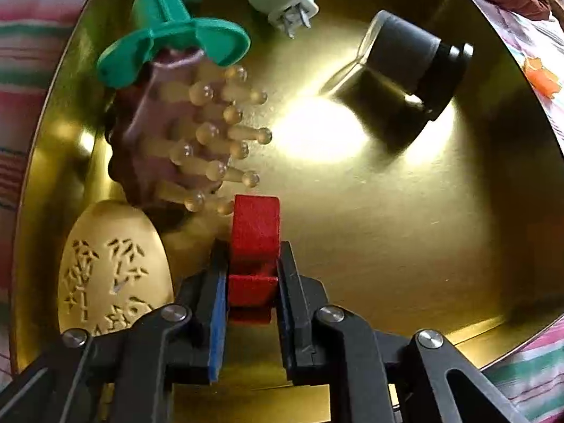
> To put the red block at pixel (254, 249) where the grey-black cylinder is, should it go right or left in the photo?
Right
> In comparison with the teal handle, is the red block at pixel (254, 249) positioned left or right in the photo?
Right
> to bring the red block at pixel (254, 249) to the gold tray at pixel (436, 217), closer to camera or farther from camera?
Farther
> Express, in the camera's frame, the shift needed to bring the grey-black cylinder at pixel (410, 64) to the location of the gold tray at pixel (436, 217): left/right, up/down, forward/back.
Right 11 mm; down 92 mm; back 10 mm
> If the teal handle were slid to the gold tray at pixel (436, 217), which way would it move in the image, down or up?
Down
